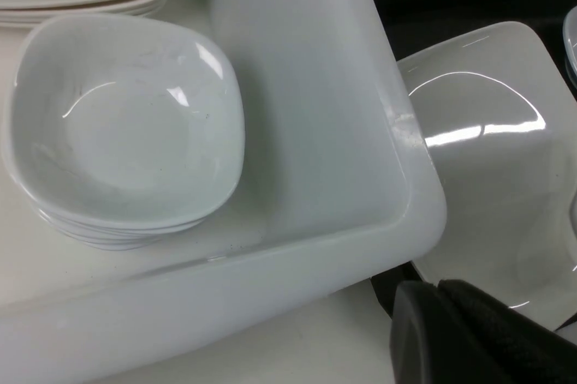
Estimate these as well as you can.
the small white dish at (124, 128) measured width = 4.8 inches.
the small white dish at (124, 128) range from camera = 11.1 inches.
